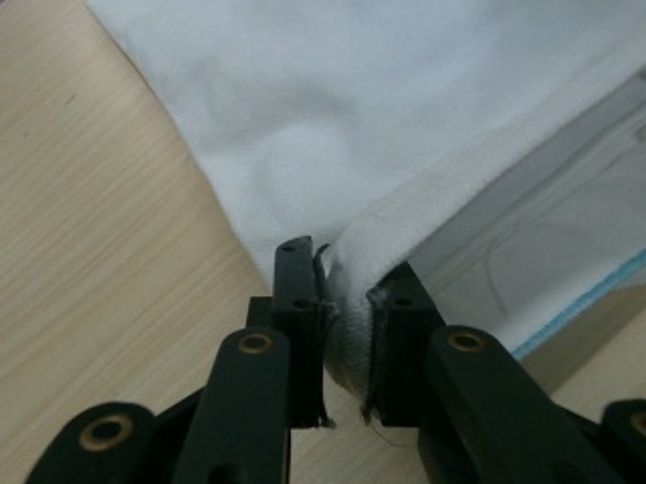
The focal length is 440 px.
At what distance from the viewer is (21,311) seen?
183 millimetres

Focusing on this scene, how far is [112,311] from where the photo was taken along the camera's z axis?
0.559 feet

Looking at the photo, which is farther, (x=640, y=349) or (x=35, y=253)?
(x=35, y=253)

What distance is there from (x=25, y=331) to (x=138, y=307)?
0.06 metres

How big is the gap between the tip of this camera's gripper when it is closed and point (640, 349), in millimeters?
85

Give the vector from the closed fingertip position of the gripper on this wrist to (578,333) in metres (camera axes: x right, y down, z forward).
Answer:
(0.069, 0.019, 0.013)

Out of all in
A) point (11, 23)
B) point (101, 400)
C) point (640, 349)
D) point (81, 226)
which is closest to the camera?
point (640, 349)

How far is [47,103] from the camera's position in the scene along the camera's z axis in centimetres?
25.4

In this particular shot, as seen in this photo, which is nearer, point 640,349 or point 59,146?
point 640,349

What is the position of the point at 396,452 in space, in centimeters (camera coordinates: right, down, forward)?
(2.1, 6.0, 12.4)

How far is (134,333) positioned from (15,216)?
11.0 centimetres

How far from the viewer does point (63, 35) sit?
0.29 meters

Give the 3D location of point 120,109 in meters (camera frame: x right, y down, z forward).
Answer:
(-0.109, -0.071, 0.229)

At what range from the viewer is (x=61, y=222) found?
0.661 feet

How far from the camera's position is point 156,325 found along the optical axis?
0.531 feet

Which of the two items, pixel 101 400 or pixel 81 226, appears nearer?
pixel 101 400

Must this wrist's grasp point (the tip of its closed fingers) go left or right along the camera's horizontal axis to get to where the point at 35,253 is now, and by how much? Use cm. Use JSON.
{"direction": "left", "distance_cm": 13.8}

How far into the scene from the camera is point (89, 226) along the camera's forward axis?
0.640 ft

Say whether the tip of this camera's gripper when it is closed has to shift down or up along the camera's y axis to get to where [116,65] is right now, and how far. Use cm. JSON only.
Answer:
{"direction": "up", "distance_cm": 11.1}

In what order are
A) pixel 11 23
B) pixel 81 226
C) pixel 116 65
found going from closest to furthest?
pixel 81 226, pixel 116 65, pixel 11 23

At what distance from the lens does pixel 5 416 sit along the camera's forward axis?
162 mm

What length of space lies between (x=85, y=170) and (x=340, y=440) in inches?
7.04

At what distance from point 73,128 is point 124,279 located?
0.11 meters

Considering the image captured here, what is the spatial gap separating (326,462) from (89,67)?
258mm

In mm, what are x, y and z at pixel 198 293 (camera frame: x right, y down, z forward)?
(-47, 19, 163)

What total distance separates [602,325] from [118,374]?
0.16 metres

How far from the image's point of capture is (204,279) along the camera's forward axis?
6.50 inches
